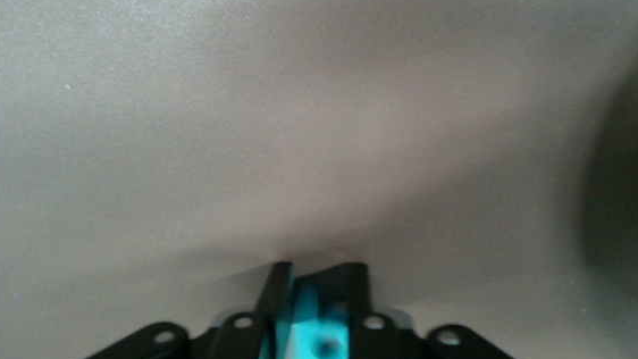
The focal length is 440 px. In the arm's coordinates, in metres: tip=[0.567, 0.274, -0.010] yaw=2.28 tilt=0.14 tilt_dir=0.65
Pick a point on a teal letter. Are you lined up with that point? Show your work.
Teal letter: at (315, 340)
Going straight down, the gripper lands at: (323, 291)
Gap right in the picture ≈ -0.001 m
Gap up in the picture ≈ -0.003 m
Picture right, in the arm's axes = (cos(yaw), sin(yaw)) = (cos(2.28), sin(2.28)) = (-0.651, 0.759)
Picture up, in the arm's axes = (-sin(yaw), cos(yaw)) = (-0.759, -0.651)
Move = gap right · picture right + gap up · picture up = -0.001 · (-0.651, 0.759) + (-0.003) · (-0.759, -0.651) = (0.003, 0.001) m
Goal = tip + move = (0.567, 0.274) + (0.003, 0.001) = (0.570, 0.275) m
Length of the move = √(0.003² + 0.001²) = 0.003 m
Lined up (within 0.02 m)? 0.003 < 0.02, so yes
